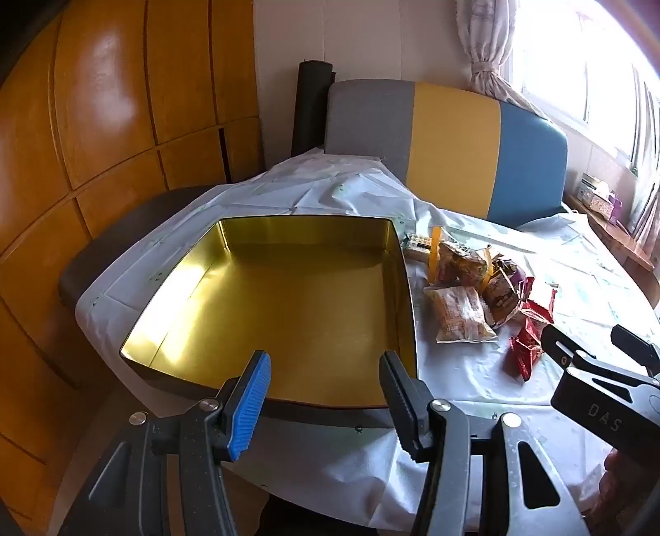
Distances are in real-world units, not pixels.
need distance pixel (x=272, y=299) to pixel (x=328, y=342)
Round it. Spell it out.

nine centimetres

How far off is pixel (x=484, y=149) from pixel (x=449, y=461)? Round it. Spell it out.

one hundred ten centimetres

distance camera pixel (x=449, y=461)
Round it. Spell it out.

five centimetres

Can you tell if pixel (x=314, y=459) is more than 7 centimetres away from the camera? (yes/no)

yes

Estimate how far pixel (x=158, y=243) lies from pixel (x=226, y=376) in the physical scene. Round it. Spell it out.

thirty-eight centimetres

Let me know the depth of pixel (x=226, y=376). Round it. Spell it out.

twenty-three centimetres

